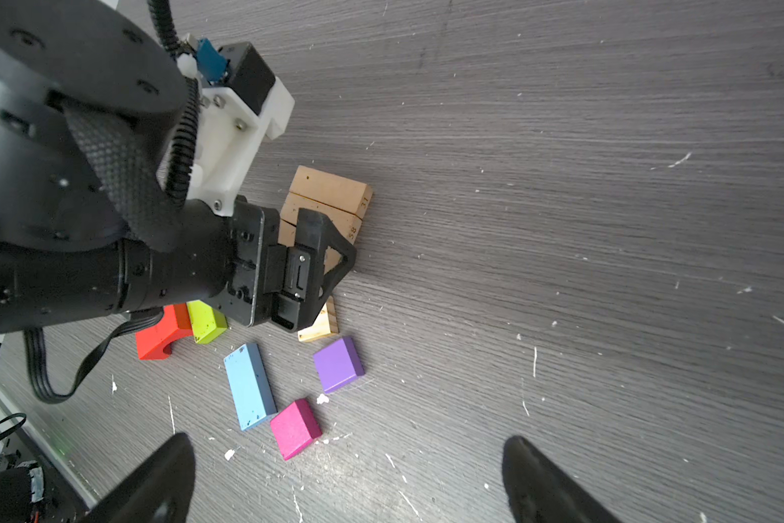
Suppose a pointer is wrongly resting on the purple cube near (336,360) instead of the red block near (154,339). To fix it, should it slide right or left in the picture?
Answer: left
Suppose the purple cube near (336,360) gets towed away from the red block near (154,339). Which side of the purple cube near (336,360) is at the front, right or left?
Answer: right
